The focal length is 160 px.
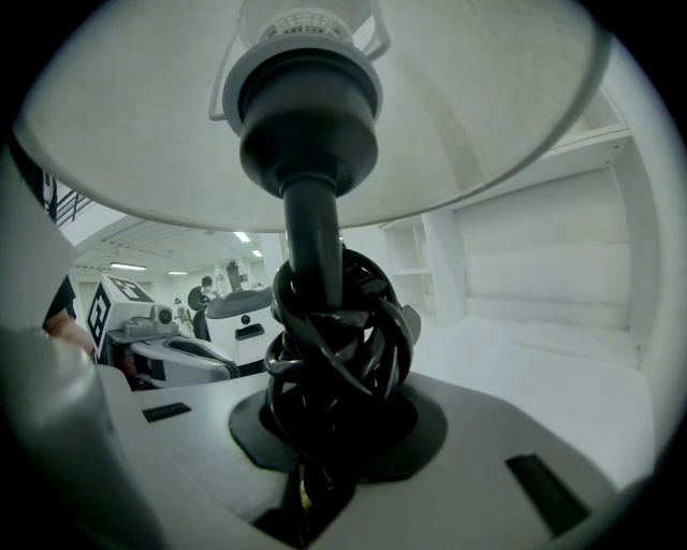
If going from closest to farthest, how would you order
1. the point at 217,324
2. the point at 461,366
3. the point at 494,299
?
the point at 461,366, the point at 494,299, the point at 217,324

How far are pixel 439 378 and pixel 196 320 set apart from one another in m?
1.35

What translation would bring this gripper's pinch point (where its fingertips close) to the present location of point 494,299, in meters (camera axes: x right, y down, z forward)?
(0.653, 0.048, 0.440)

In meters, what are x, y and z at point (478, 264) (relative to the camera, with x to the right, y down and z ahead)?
(0.603, -0.049, 0.607)

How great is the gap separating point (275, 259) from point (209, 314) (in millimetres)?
1003

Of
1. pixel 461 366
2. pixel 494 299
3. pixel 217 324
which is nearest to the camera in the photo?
pixel 461 366

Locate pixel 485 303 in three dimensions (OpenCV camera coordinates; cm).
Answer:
(62.3, 12.2, 57.5)

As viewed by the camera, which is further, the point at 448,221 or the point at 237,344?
the point at 237,344

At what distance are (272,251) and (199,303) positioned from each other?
0.89m

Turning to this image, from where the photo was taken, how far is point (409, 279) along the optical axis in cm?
87.0

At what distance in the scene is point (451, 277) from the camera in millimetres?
617

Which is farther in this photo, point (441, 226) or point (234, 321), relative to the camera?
point (234, 321)

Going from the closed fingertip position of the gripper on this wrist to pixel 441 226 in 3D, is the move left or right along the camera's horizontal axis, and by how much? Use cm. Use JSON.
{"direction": "right", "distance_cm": 41.5}

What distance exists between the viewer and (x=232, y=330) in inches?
30.71

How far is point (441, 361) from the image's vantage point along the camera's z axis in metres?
0.41

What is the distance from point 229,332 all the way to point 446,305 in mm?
1095

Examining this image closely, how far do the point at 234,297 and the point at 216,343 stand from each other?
28.9 cm

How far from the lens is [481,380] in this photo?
285 mm

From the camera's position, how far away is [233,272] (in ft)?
3.33

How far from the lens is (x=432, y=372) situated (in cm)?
38.4

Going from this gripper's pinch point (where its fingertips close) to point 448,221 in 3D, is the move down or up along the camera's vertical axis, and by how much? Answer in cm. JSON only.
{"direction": "up", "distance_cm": 29.1}

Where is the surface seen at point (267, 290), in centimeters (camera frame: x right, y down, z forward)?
(-48.3, 9.5, 97.2)

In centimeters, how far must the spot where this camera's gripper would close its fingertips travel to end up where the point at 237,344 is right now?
95.6

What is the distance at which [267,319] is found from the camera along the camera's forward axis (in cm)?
89.3

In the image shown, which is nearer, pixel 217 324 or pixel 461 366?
pixel 461 366

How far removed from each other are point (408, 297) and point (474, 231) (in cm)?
47.4

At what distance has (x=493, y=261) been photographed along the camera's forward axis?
0.54m
